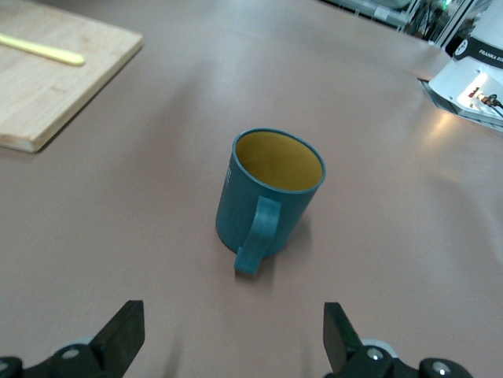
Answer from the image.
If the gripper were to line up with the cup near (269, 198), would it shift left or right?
right
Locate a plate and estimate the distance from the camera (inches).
No plate visible.
